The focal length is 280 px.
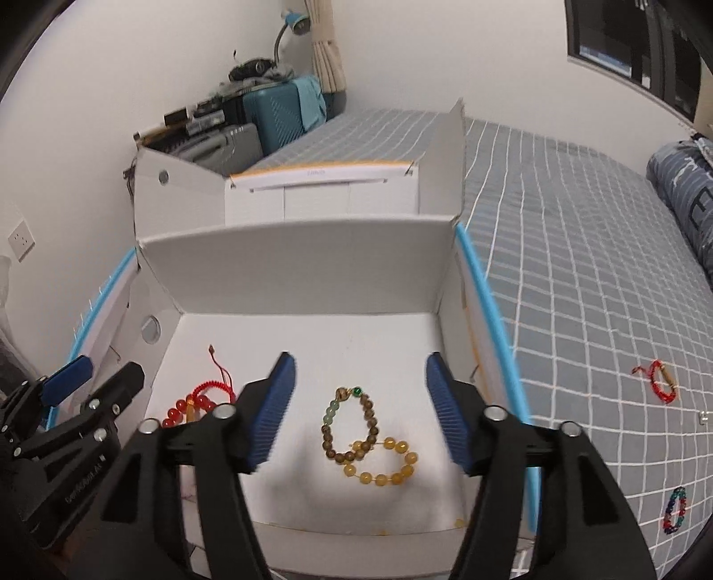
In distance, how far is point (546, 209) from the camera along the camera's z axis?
1.634 feet

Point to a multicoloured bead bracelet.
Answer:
[675,515]

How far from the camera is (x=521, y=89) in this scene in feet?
2.36

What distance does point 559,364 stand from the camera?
0.23m

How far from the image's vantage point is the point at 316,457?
19.5cm

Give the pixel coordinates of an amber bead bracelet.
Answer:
[383,461]

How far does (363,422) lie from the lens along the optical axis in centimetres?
21.6

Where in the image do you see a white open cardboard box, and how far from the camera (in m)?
(294, 263), 0.250 m

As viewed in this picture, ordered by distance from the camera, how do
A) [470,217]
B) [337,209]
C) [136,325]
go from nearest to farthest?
[136,325] → [337,209] → [470,217]

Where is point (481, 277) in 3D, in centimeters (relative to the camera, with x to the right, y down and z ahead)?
(7.7, -0.8, 17.0)

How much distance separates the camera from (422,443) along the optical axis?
0.20 meters

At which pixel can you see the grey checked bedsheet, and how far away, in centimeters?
(579, 267), 35.6 centimeters

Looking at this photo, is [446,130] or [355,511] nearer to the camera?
[355,511]

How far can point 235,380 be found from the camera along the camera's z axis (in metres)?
0.25

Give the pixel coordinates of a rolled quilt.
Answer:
(686, 196)

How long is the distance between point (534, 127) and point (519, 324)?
99.6cm

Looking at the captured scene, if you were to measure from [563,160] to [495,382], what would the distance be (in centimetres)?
96.7

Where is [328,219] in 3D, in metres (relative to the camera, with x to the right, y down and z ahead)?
(-0.029, -0.057, 0.218)

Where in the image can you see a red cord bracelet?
[661, 382]

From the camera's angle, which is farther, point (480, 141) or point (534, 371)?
point (480, 141)

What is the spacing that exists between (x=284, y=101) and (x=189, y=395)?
999mm

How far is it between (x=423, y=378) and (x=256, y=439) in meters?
0.20

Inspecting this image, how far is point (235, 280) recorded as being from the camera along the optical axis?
265 mm
